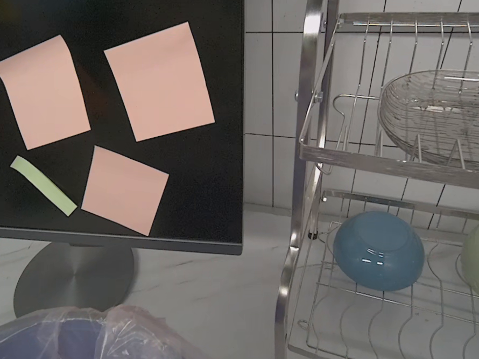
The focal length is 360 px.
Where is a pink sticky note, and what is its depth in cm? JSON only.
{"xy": [158, 71], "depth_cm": 30.8}
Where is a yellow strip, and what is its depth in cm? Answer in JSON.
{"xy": [21, 165], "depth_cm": 37.9}
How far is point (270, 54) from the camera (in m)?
0.524
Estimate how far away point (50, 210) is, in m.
0.406
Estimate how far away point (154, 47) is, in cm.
29.9
